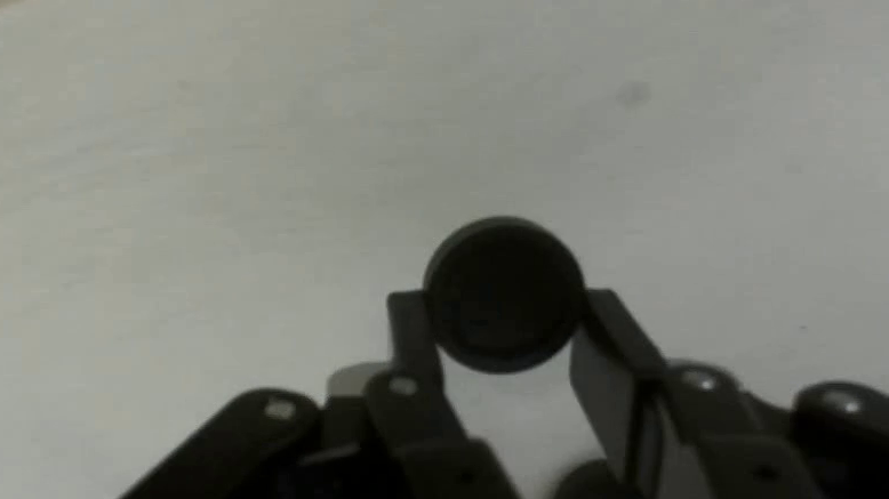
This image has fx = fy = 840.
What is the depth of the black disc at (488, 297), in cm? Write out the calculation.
Physical size ≈ 2.9 cm
Endpoints: (429, 309), (581, 279)
Size in pixels = √((581 − 429)² + (309 − 279)²) = 155 px
Depth = focal length × physical size / size in pixels = 840 × 2.9 / 155 = 15.7 cm
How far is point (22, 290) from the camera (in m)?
0.20
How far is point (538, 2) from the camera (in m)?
0.18
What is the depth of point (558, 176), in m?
0.20
